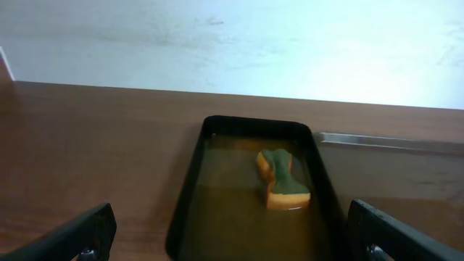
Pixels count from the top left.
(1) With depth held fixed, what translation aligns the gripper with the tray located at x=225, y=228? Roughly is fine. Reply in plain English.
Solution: 1 cm left and 16 cm down, then it's aligned.
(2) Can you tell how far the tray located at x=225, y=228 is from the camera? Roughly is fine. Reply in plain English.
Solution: It's about 28 cm away.
